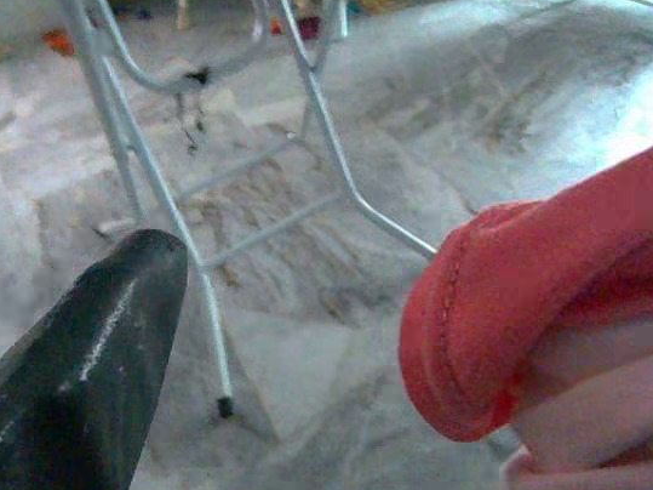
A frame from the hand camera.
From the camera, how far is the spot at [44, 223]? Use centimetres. Depth: 117.2 centimetres.
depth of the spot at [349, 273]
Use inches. 38.7 inches or so.
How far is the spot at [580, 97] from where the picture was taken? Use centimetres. 134.4 centimetres, roughly.
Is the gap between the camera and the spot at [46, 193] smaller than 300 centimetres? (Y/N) Y
